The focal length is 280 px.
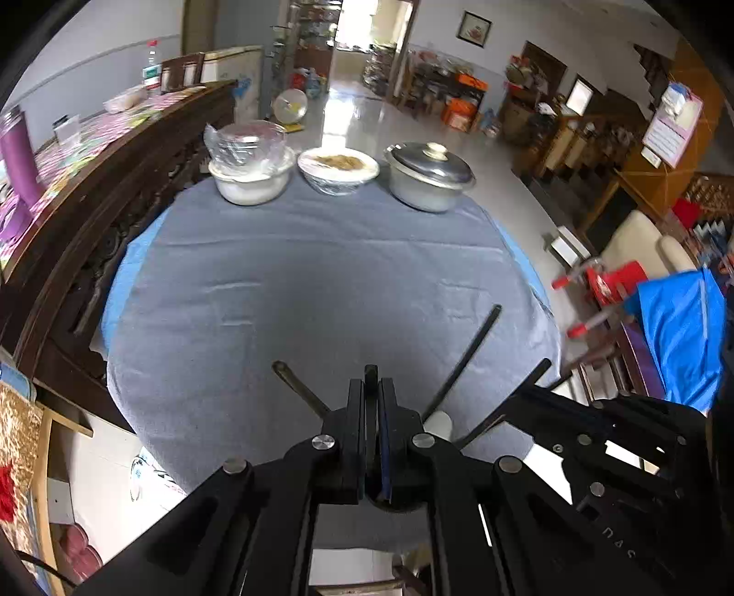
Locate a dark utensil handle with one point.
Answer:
(370, 372)

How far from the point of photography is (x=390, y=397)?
10.4cm

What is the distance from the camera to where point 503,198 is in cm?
216.3

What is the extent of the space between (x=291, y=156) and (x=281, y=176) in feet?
0.176

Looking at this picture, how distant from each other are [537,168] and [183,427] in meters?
3.552

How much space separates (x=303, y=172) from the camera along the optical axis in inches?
24.67

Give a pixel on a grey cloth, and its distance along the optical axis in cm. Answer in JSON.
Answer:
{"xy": [320, 284], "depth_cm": 43.9}

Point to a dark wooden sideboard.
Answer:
(114, 174)

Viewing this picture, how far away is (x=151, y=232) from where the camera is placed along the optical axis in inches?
16.93

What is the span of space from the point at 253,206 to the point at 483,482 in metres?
0.593

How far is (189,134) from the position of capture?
506 millimetres

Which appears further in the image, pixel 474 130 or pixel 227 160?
pixel 474 130

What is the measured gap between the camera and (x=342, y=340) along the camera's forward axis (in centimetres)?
39.1

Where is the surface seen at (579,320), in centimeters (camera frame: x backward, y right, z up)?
(-143.2, 137.1, -3.6)

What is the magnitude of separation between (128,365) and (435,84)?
14.839 feet

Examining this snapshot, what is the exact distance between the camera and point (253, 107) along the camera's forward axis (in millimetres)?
1846

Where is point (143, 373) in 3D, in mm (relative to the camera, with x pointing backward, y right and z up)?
(-295, -309, -82)

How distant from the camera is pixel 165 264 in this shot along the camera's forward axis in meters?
0.400

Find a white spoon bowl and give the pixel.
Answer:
(437, 423)

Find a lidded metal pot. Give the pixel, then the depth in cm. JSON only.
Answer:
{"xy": [429, 176], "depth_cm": 52.8}

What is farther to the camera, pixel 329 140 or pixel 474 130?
pixel 474 130

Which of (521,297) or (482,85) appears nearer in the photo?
(521,297)
